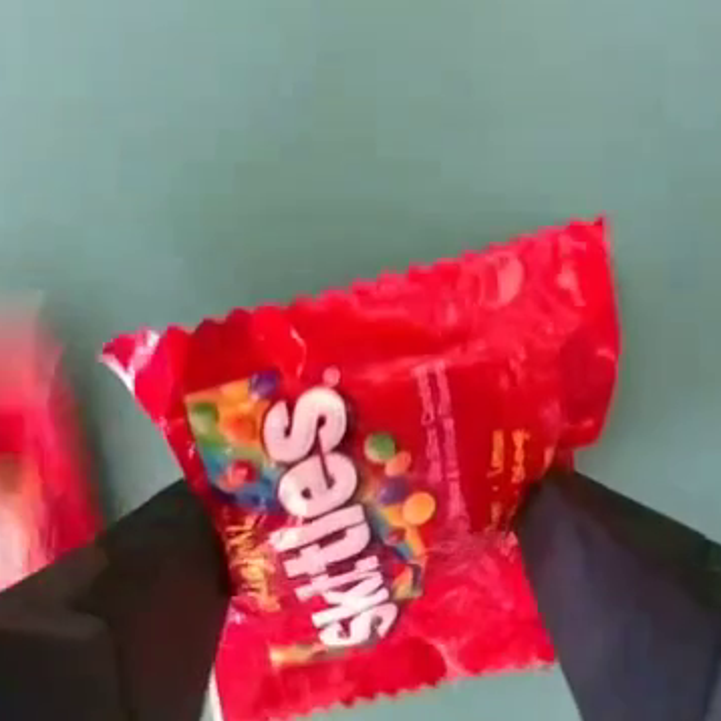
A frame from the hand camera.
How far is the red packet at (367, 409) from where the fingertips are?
approximately 2.8 cm
